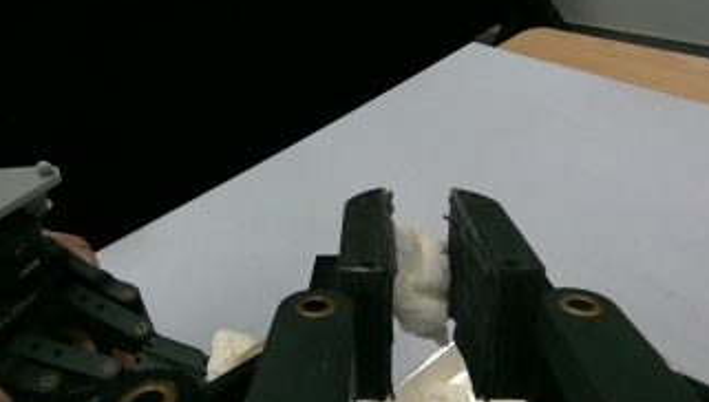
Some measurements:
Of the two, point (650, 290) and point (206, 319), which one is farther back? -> Point (206, 319).
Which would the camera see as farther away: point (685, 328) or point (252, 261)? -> Point (252, 261).
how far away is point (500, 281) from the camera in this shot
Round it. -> 7 centimeters.
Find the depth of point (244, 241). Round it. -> 42 centimeters.
